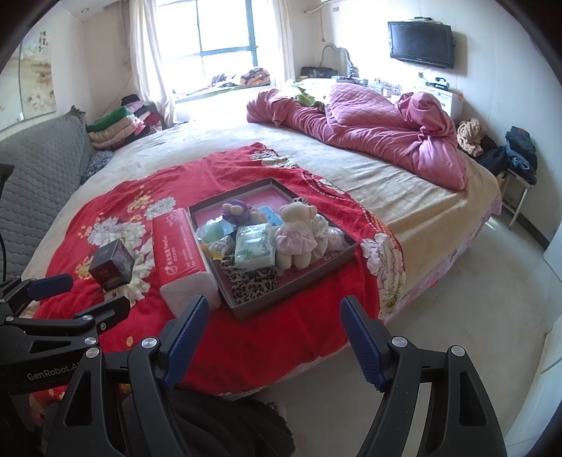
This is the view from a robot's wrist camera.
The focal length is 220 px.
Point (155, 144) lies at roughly 1211 millimetres from the camera.
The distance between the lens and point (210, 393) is 255 millimetres.
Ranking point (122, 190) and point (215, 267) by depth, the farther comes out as point (122, 190).
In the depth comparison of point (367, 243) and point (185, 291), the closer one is point (185, 291).
